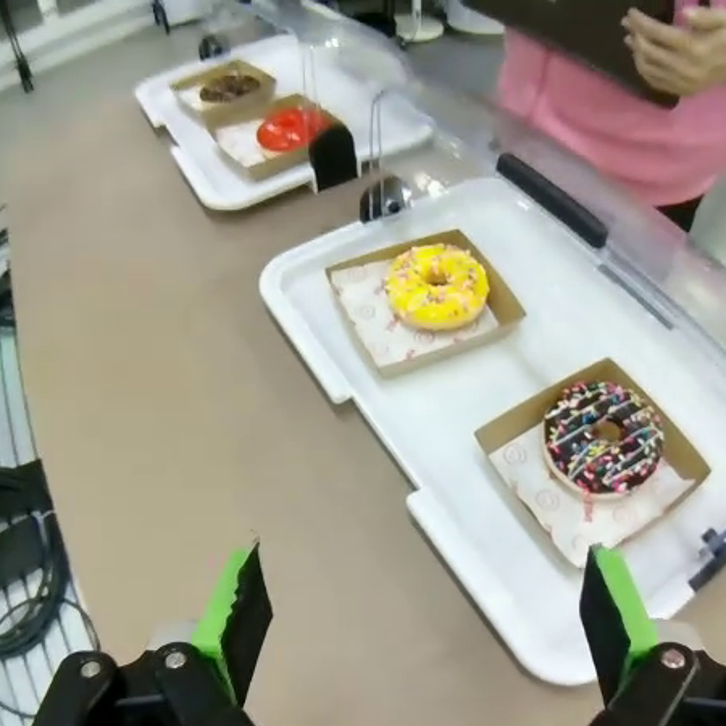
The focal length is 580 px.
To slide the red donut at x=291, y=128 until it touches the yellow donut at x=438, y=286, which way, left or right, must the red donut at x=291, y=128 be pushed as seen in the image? right
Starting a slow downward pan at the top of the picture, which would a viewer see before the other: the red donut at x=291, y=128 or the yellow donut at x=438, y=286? the red donut
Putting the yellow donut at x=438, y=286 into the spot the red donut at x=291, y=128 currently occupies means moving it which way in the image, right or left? left
